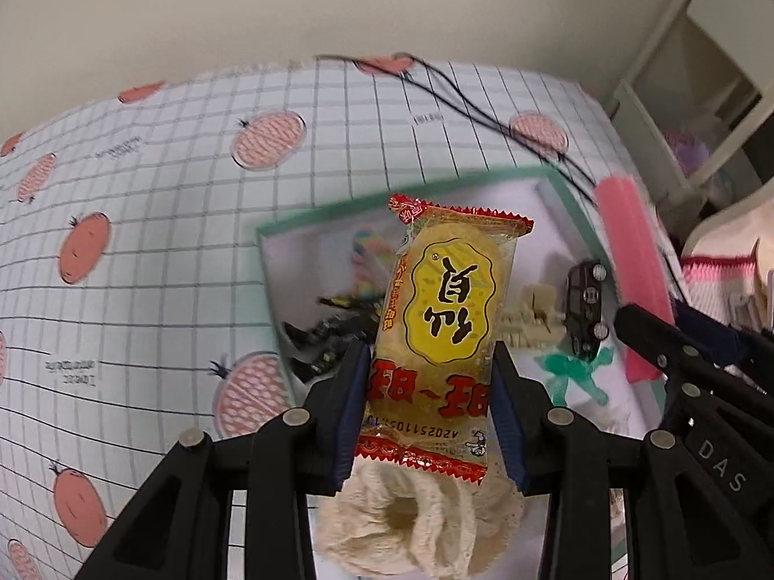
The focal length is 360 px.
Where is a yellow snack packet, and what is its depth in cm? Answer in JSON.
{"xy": [426, 412], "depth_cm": 10.4}
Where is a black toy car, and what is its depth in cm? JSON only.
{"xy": [586, 328], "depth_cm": 21.0}
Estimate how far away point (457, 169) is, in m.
0.29
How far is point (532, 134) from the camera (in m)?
0.33
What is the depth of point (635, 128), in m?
0.42
